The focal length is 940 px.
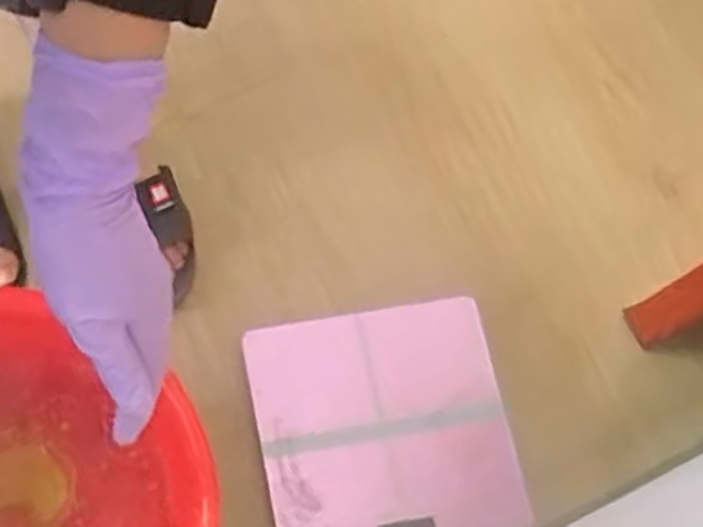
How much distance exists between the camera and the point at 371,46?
3.923ft

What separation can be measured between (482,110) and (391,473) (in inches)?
18.72

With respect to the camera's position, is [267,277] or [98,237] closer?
[98,237]

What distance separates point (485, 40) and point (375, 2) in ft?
0.483

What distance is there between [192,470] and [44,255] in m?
0.279

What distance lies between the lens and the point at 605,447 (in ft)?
3.394

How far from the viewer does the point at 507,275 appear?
110.1 centimetres

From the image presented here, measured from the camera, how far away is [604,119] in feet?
3.879

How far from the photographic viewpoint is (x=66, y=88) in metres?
0.362

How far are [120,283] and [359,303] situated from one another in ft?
2.140

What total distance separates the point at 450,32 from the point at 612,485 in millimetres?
586

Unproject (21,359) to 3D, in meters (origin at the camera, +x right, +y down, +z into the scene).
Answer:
(-0.244, 0.071, 0.662)

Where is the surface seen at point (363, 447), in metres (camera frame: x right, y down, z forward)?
(0.011, 0.192, 0.975)

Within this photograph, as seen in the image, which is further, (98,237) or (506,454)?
(506,454)

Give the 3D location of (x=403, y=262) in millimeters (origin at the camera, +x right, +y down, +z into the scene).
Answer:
(55, 1, 1072)

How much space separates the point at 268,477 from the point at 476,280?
33.0 cm

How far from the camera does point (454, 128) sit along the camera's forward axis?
117.1cm

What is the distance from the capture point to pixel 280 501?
948mm

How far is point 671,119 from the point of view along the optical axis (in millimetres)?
1227

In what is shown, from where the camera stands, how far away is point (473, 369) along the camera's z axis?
3.362 feet
